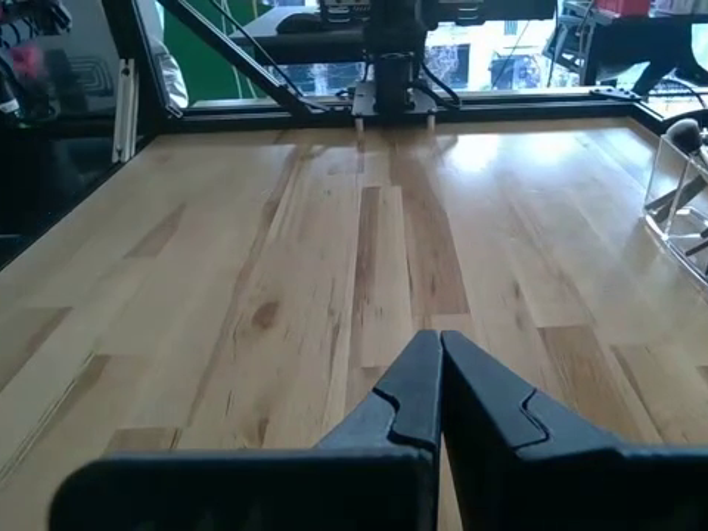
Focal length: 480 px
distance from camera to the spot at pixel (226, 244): 464 millimeters
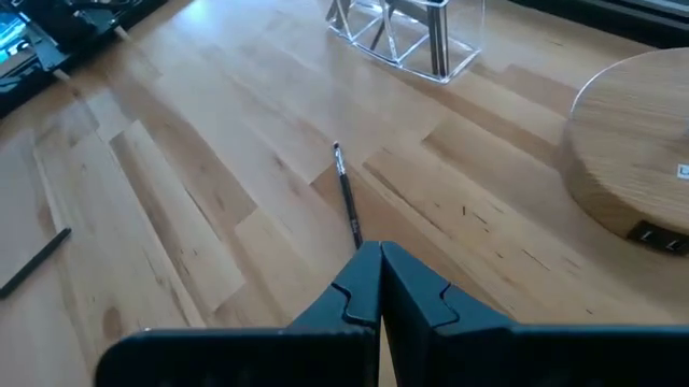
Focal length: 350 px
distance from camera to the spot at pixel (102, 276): 317 millimeters
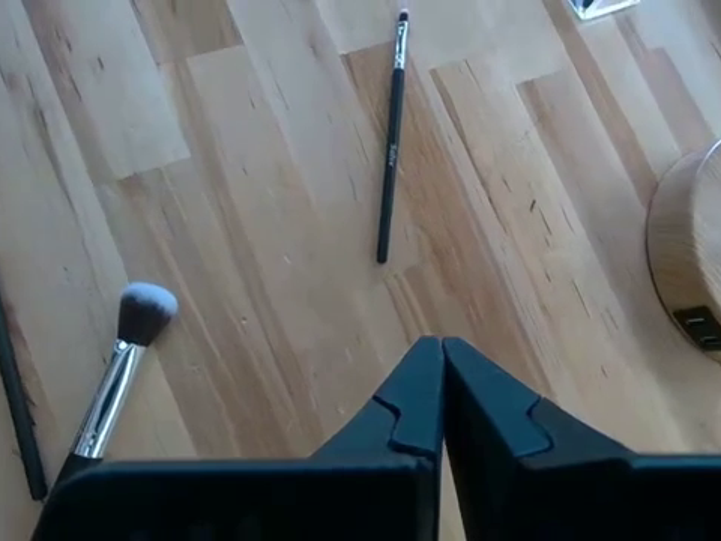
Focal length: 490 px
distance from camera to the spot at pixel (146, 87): 241 millimeters
